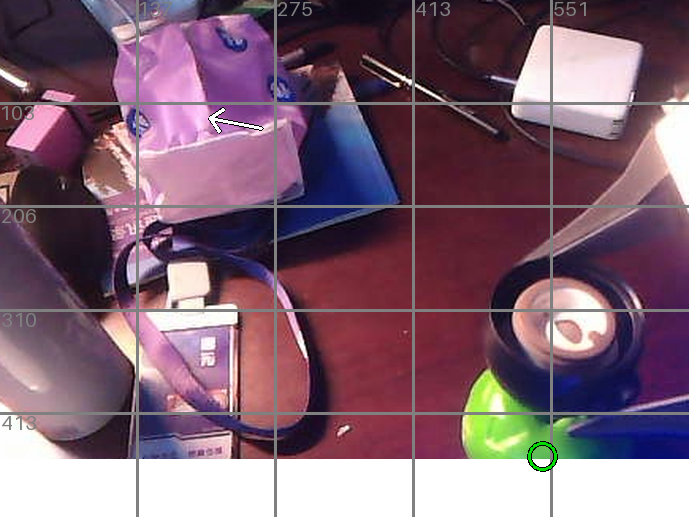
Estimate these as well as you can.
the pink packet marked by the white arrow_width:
12 cm
